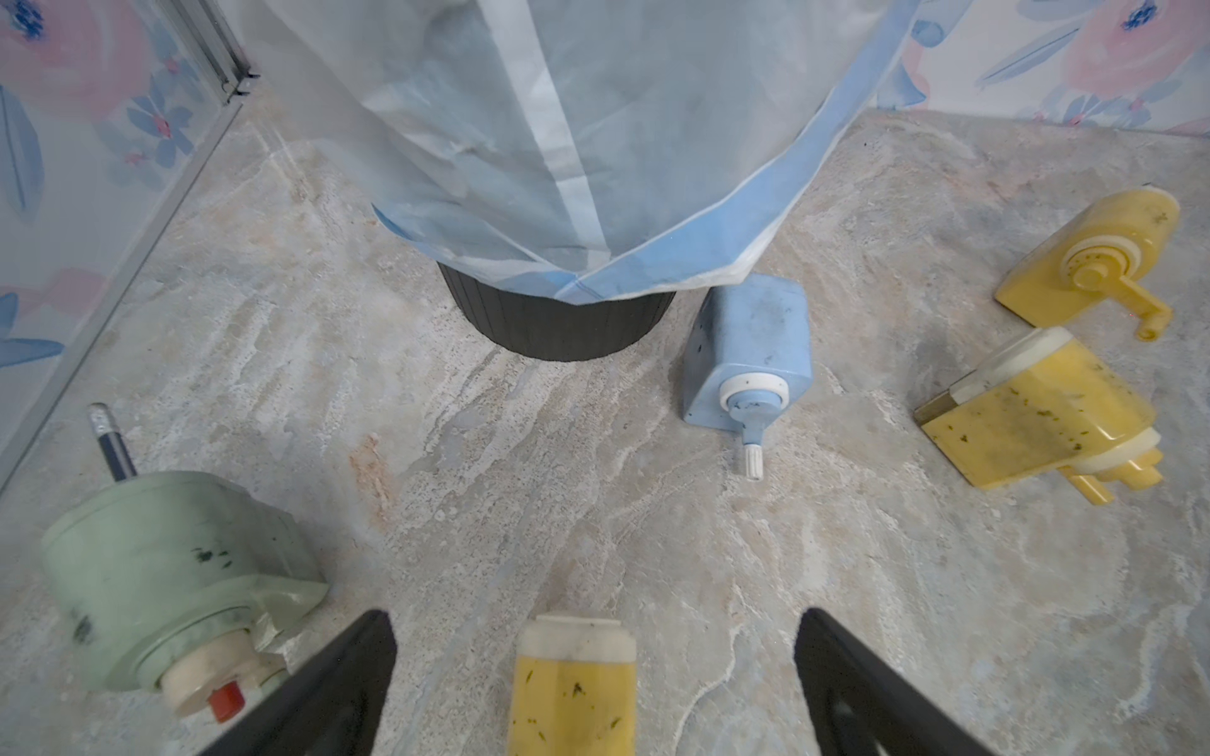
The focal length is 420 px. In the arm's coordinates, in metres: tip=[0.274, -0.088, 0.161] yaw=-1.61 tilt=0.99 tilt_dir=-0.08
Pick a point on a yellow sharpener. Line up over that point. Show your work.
Yellow sharpener: pixel (572, 687)
Going straight down, the gripper lands at: (583, 631)
Gap right in the picture ≈ -0.004 m
Gap up in the picture ≈ -0.015 m
Picture right, in the arm's axes = (cos(yaw), sin(yaw)) = (cos(-1.61), sin(-1.61)) = (-0.039, -0.999)
Picture up, in the arm's axes = (-sin(yaw), cos(yaw)) = (0.999, -0.039)
Move = gap right × picture right + gap up × picture up = -0.004 × (-0.039, -0.999) + (-0.015) × (0.999, -0.039) = (-0.015, 0.005) m
Goal = tip + move = (0.274, -0.088) + (-0.015, 0.005) = (0.259, -0.083) m
Length of the move = √((-0.015)² + 0.005²) = 0.016 m
Already lined up (within 0.02 m)? 0.016 < 0.02, so yes
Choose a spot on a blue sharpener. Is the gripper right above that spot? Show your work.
Blue sharpener: pixel (754, 348)
Going straight down, the gripper lands at: (583, 631)
Gap right in the picture ≈ 0.086 m
Gap up in the picture ≈ 0.121 m
Picture right, in the arm's axes = (cos(yaw), sin(yaw)) = (cos(-1.61), sin(-1.61)) = (-0.039, -0.999)
Picture up, in the arm's axes = (-sin(yaw), cos(yaw)) = (0.999, -0.039)
Move = gap right × picture right + gap up × picture up = 0.086 × (-0.039, -0.999) + 0.121 × (0.999, -0.039) = (0.118, -0.091) m
Goal = tip + move = (0.274, -0.088) + (0.118, -0.091) = (0.392, -0.179) m
Length of the move = √(0.118² + (-0.091)²) = 0.149 m
Lined up (within 0.02 m)? 0.149 ≥ 0.02, so no
